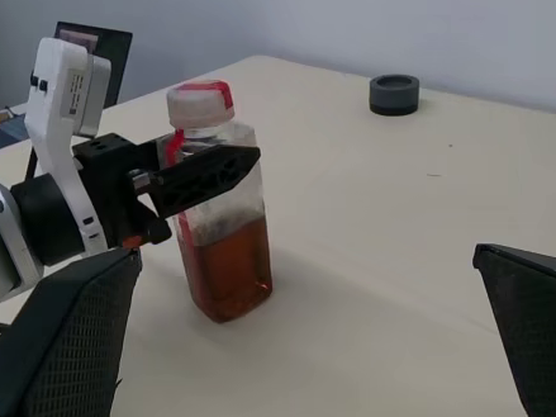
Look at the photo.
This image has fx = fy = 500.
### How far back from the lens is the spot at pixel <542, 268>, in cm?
Depth: 8.3 centimetres.

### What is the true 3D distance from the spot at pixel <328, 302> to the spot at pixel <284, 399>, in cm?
8.6 centimetres

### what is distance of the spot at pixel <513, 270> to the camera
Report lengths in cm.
Estimated at 9.1 centimetres.

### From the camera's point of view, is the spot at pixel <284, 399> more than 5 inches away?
Yes

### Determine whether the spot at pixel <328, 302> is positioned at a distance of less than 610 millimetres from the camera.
Yes

